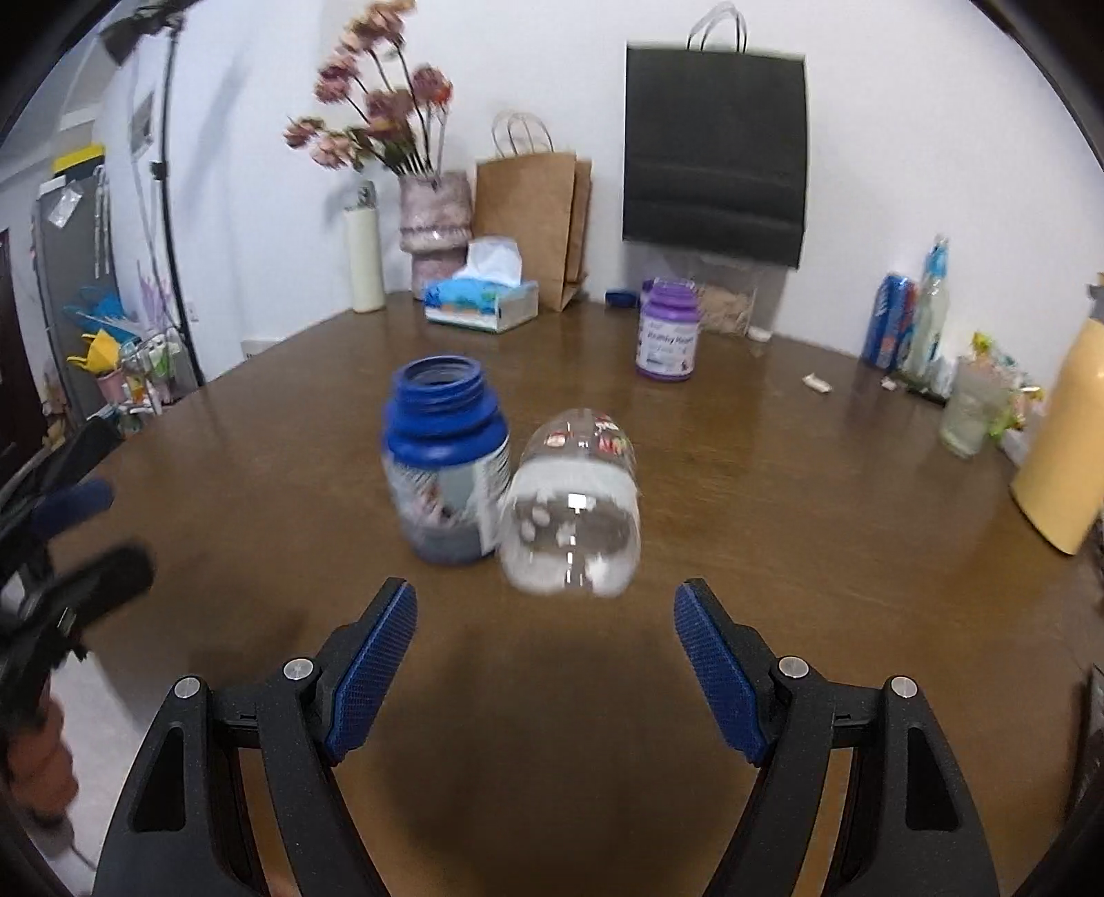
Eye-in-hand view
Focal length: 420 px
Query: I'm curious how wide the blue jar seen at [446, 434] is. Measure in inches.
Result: 2.4 in
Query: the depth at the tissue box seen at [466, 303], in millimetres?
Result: Looks like 530 mm.
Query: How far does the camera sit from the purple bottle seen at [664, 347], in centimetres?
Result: It's about 39.8 cm away.
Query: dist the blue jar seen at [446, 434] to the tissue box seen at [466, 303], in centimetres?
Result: ~40.9 cm
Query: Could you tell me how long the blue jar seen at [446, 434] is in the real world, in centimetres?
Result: close to 10.7 cm
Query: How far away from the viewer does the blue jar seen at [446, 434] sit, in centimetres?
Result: 18.2 cm from the camera.
